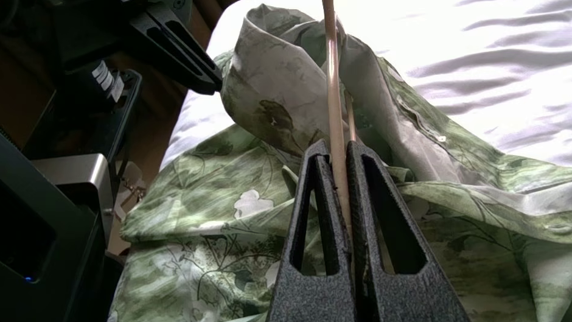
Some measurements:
> For the surface at column 514, row 177 and the surface at column 487, row 281, which is farther from the camera?
surface at column 514, row 177
> Which has the larger depth value, the surface at column 134, row 228 or the surface at column 540, row 164?
surface at column 134, row 228
> please estimate depth for the surface at column 454, row 227
Answer in meters. Just the number.
0.267
> Report the point-to-point distance between the surface at column 23, row 162 and the surface at column 540, row 164. Answer in meters. Just the number.
0.489
> How far away from the viewer does the surface at column 504, row 33 sit (meters)? Just the number.
0.435
> please estimate depth for the surface at column 23, row 162
Answer in meters. Just the number.
0.417
